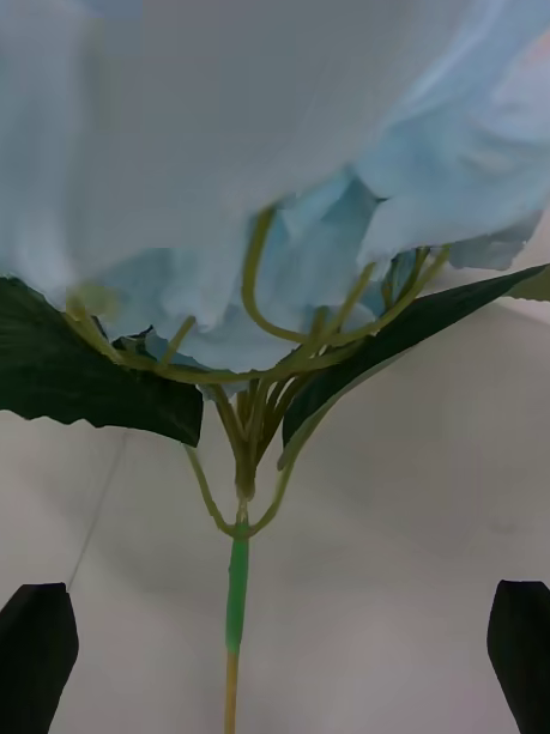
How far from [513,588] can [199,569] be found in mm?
111

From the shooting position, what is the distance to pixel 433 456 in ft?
0.510

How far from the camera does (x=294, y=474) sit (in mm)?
164

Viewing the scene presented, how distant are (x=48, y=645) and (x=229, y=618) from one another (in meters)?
0.085

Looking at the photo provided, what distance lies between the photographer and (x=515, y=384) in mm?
153

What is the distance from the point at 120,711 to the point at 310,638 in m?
0.074

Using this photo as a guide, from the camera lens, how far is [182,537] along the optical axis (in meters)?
0.169

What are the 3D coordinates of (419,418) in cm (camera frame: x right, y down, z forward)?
(4.8, 1.7, 15.8)

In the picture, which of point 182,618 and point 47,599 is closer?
point 47,599

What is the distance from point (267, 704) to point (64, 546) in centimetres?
9.2

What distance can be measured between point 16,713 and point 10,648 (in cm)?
1.1

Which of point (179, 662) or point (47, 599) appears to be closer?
point (47, 599)

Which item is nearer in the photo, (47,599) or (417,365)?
(47,599)

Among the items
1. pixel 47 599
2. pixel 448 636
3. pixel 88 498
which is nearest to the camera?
pixel 47 599

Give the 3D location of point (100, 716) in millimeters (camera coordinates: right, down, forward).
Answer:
(-62, 124, 165)

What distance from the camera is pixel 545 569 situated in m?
0.144

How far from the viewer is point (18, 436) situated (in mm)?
189

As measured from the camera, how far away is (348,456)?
0.161 m

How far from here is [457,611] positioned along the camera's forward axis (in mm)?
147

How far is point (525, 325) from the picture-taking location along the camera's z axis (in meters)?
0.155

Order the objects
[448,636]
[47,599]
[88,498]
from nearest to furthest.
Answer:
[47,599], [448,636], [88,498]

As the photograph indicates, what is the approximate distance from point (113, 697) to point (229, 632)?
0.050m

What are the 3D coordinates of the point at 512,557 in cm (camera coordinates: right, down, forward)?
(7.4, 5.9, 14.6)
